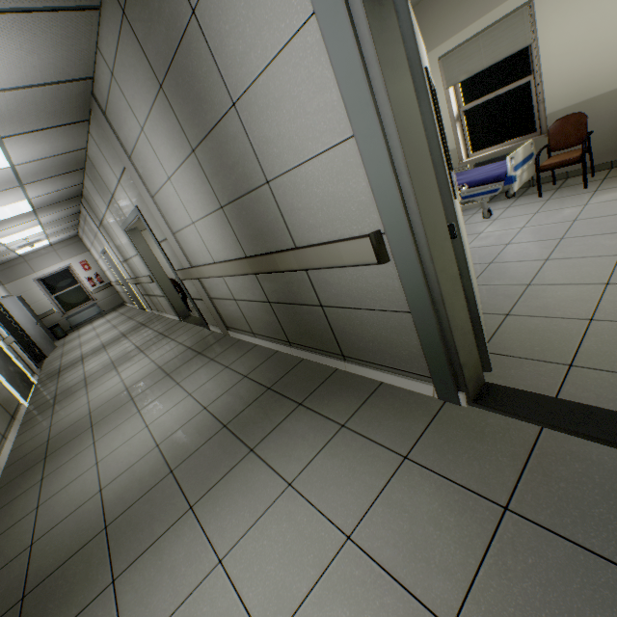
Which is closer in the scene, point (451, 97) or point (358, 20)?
point (358, 20)

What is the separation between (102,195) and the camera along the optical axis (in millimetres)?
5797

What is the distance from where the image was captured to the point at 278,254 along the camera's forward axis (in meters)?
2.41

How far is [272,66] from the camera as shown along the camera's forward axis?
5.16 ft

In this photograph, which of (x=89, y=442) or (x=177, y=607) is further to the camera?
(x=89, y=442)

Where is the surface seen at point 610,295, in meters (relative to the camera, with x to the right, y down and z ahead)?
(2.14, -0.09, 2.19)

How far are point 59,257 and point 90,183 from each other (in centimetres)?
856

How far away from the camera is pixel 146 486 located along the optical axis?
2.37 meters

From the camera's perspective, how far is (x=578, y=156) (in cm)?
402

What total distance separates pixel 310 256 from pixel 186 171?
164 cm

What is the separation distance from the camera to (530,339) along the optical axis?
6.95 ft

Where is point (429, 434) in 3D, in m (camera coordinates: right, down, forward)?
(0.70, 0.73, 1.78)

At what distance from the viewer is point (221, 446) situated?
2430 mm

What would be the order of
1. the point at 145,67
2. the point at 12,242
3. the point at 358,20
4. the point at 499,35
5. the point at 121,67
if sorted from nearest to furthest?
the point at 358,20, the point at 145,67, the point at 121,67, the point at 499,35, the point at 12,242

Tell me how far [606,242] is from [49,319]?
53.0 ft

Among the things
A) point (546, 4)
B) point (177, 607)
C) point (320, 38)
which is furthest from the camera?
point (546, 4)

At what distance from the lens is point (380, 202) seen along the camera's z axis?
59.6 inches

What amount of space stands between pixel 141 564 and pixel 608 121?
694cm

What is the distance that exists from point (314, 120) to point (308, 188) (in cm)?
37

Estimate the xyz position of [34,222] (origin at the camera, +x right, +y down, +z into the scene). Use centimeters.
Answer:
(-678, -213, 763)

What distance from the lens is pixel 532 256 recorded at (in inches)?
122

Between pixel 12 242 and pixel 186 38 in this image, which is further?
pixel 12 242

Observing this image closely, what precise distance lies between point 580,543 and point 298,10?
2.39 meters
